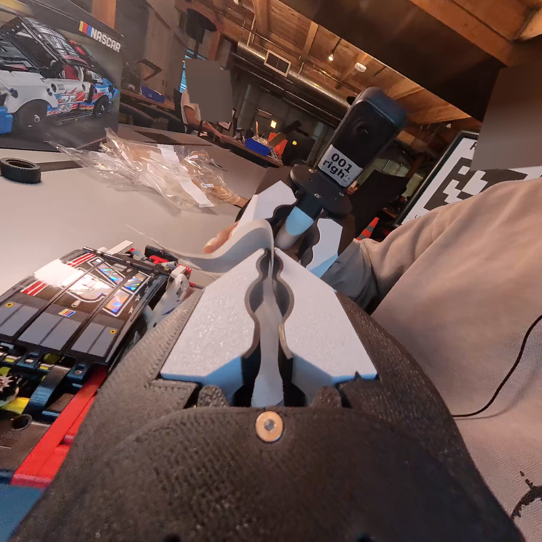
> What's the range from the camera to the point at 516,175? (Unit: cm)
53.7 centimetres
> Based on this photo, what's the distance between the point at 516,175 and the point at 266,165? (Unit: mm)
2536 millimetres
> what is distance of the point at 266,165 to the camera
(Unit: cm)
275.5 centimetres
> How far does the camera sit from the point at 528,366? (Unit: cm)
17.5 centimetres
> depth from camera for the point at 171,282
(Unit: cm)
23.5 centimetres
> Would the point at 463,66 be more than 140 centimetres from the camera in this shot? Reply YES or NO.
YES
